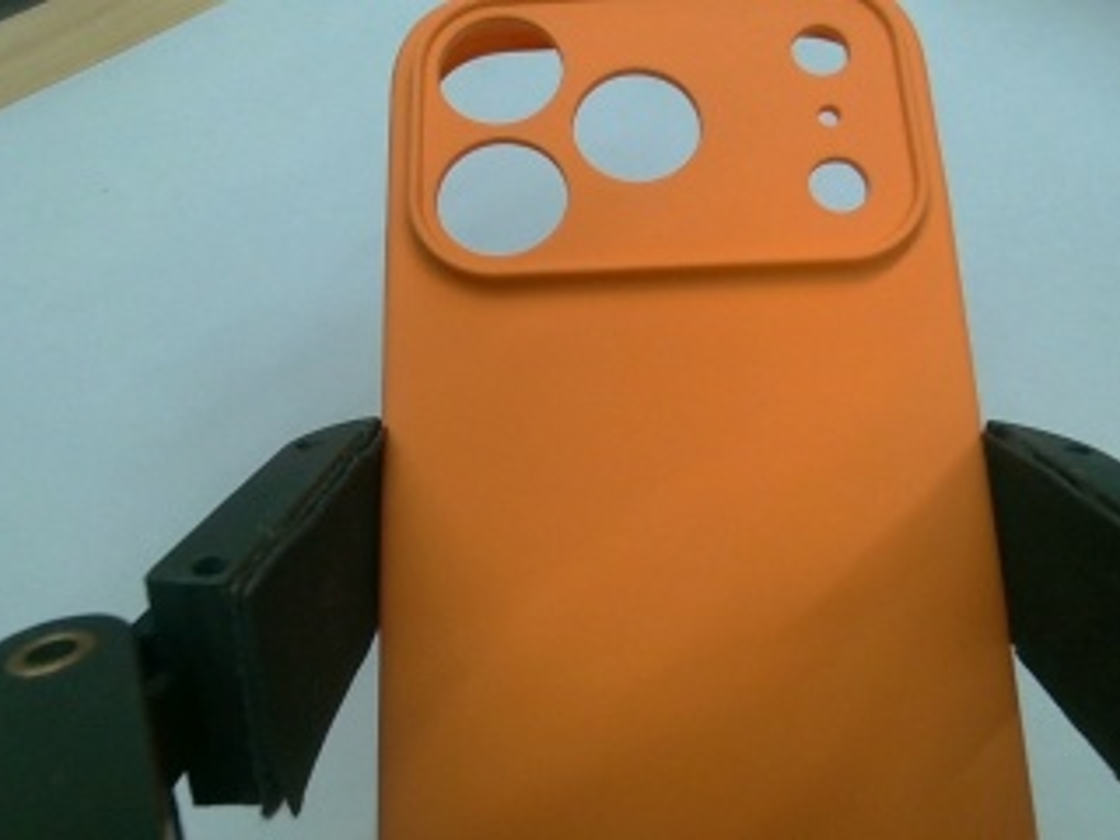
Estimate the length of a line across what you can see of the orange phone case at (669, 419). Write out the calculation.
Physical size ~ 6.6 cm
Endpoints: (386, 419), (978, 419)
Apparent size = 978 - 386 = 592 px
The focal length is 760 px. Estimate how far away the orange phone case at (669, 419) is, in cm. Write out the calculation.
Distance from the camera = focal length * physical size / apparent size = 760 * 6.6 / 592 = 8.5 cm
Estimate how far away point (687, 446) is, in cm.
8.2
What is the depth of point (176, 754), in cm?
6.0
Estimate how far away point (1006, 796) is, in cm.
7.6
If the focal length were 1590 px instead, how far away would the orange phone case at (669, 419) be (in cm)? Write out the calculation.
Distance from the camera = focal length * physical size / apparent size = 1590 * 6.6 / 592 = 17.7 cm
